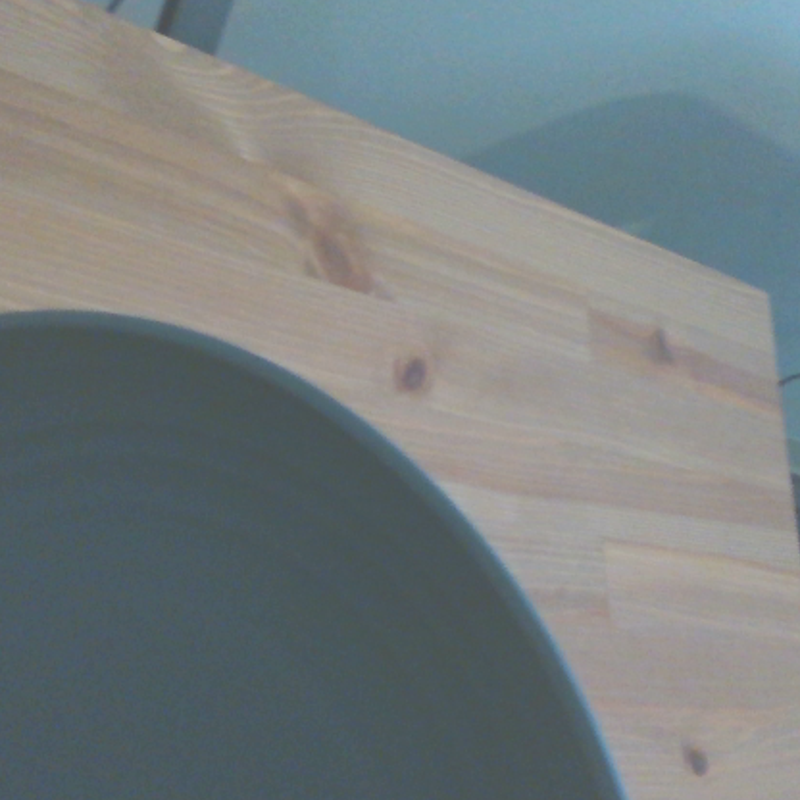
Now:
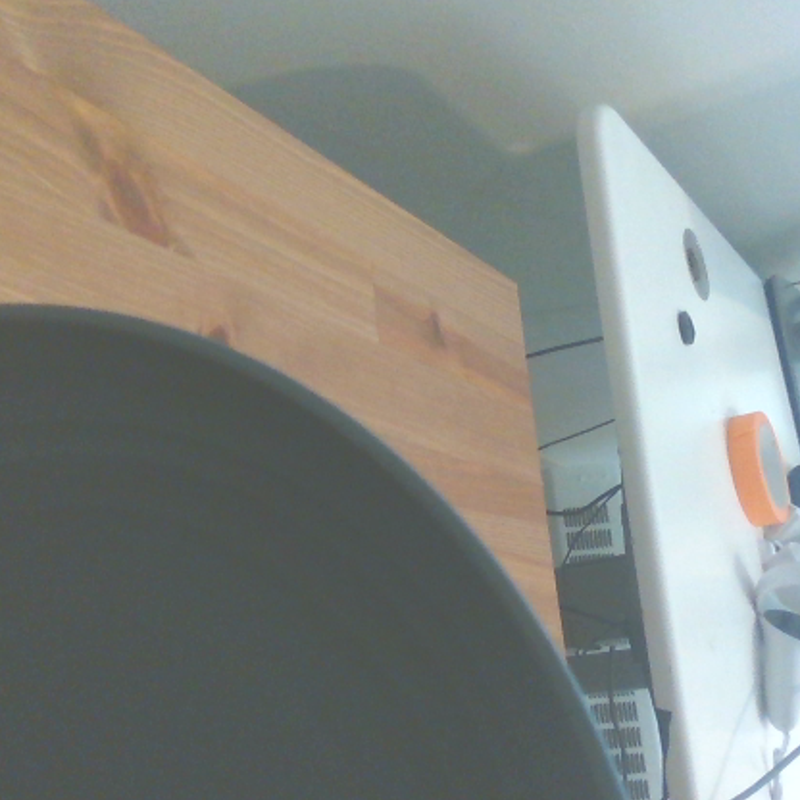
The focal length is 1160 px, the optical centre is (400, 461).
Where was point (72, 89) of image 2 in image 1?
[283, 170]
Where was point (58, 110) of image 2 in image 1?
[270, 189]
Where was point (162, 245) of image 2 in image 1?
[363, 292]
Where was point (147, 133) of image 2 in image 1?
[352, 198]
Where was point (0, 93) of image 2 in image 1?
[219, 182]
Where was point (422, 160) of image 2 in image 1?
[715, 171]
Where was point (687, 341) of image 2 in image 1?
out of view
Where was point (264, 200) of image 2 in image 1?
[469, 243]
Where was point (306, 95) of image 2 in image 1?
[588, 123]
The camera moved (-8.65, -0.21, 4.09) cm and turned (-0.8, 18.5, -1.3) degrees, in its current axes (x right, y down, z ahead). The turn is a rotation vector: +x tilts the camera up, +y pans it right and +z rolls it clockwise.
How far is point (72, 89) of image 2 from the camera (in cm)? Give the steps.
Match in image 1: (283, 170)
Lens distortion: small
Without the rotation = (283, 170) rotated by (0.8, -18.5, 1.3) degrees = (-116, 118)
Shift in x = -116 - 72 = -188 px
Pixels from centre = -116 - 400 = -516 px
Depth = (focal length * move right - pixels from centre * move ahead) / shift = (1160 * (-8.65) - (-516) * 4.09) / (-188) = (-10034 - (-2110.44)) / (-188) = -7923.56 / (-188) = 42.1 cm
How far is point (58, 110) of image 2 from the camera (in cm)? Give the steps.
Match in image 1: (270, 189)
Lens distortion: small
Without the rotation = (270, 189) rotated by (0.8, -18.5, 1.3) degrees = (-132, 137)
Shift in x = -132 - 58 = -190 px
Pixels from centre = -132 - 400 = -532 px
Depth = (focal length * move right - pixels from centre * move ahead) / shift = (1160 * (-8.65) - (-532) * 4.09) / (-190) = (-10034 - (-2175.88)) / (-190) = -7858.12 / (-190) = 41.4 cm
